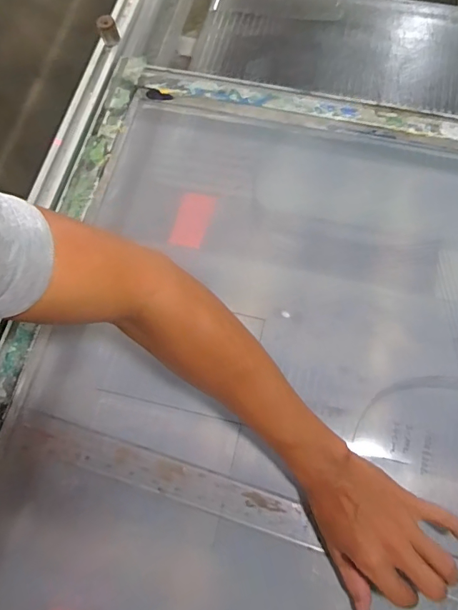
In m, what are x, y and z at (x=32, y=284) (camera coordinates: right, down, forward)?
(-0.115, -0.012, 0.264)

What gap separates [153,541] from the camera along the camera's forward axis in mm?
451

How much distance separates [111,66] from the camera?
1.957 feet

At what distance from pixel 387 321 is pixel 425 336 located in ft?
0.144

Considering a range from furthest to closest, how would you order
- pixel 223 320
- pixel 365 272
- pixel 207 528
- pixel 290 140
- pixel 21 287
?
pixel 290 140 > pixel 365 272 > pixel 207 528 > pixel 223 320 > pixel 21 287

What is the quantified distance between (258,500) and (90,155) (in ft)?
1.452

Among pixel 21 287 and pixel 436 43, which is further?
pixel 436 43

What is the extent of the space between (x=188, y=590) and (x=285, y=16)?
0.725 m

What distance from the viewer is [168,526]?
0.448 m

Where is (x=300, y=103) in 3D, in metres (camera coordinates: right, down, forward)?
(0.092, -0.259, 0.557)

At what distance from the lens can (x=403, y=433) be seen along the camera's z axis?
45.9 centimetres

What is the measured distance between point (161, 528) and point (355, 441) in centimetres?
21.3

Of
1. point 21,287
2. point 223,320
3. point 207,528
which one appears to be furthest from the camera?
point 207,528

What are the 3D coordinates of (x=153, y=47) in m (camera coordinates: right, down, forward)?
(-0.107, -0.372, 0.634)

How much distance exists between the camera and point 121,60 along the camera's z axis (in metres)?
0.595

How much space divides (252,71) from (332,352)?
0.404 metres

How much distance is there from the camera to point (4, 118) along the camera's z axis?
4.308 ft

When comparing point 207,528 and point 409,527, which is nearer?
point 409,527

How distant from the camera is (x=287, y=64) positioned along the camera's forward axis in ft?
1.981

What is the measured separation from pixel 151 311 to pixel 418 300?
0.321 metres

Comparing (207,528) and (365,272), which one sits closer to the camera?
(207,528)

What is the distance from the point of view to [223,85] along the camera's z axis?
1.878 ft

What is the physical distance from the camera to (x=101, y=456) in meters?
0.462
